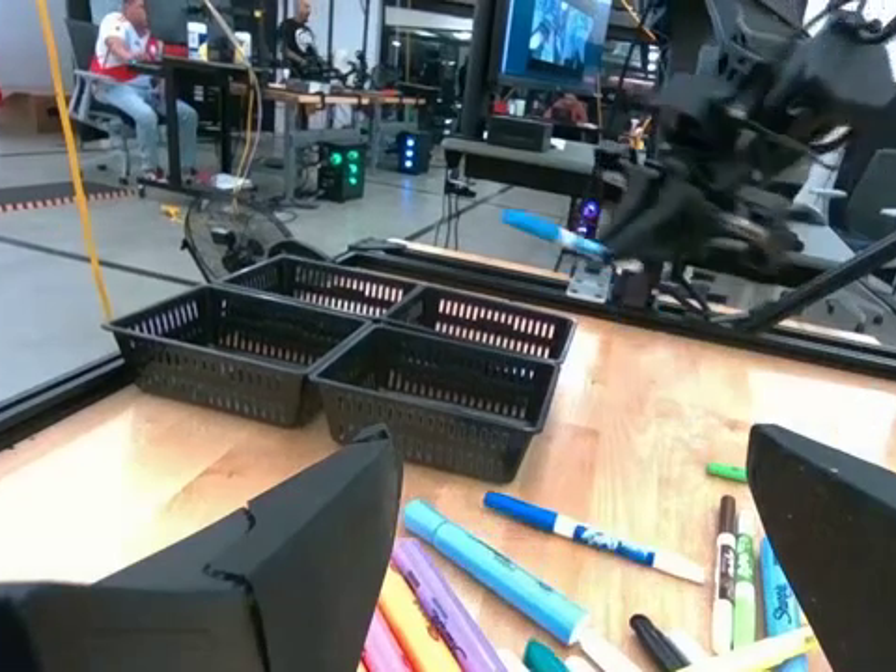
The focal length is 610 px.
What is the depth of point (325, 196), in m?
4.259
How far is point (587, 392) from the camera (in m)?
0.549
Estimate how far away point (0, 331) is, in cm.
216.7
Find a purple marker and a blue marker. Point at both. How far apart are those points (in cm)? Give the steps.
Purple marker: at (445, 609), depth: about 27.3 cm
Blue marker: at (519, 510), depth: about 37.0 cm
Difference across the image: about 3.9 cm
Depth difference = 37.0 - 27.3 = 9.7 cm
Total distance = sqrt(difference across the image^2 + depth difference^2) = sqrt(3.9^2 + 9.7^2) = 10.5 cm
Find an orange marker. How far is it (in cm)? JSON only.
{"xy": [400, 598], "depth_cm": 27.7}
